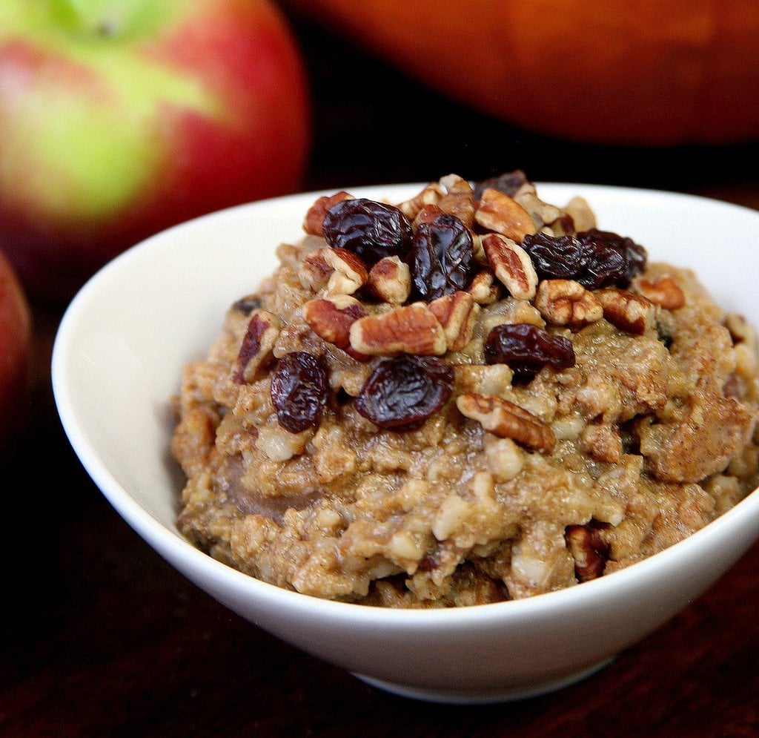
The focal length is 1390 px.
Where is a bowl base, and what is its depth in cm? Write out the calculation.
Pixel: (485, 694)
Edges: (357, 678), (612, 660)
Size in pixels = sqrt((612 - 357)^2 + (678 - 660)^2) = 256 px
True size: about 3.9 cm
Distance = focal length * true size / size in pixels = 1390 * 3.9 / 256 = 21.2 cm
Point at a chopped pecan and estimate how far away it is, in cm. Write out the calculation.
Pixel: (507, 420)
Edges: (457, 397), (555, 443)
Size in pixels = sqrt((555 - 457)^2 + (443 - 397)^2) = 108 px
True size: about 1.5 cm
Distance = focal length * true size / size in pixels = 1390 * 1.5 / 108 = 19.3 cm
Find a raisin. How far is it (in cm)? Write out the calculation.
Pixel: (587, 257)
Edges: (525, 250), (644, 263)
Size in pixels = sqrt((644 - 525)^2 + (263 - 250)^2) = 120 px
True size: about 1.9 cm
Distance = focal length * true size / size in pixels = 1390 * 1.9 / 120 = 22.0 cm
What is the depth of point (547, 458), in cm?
19.7
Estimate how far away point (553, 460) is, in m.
0.198
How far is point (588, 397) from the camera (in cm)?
20.1
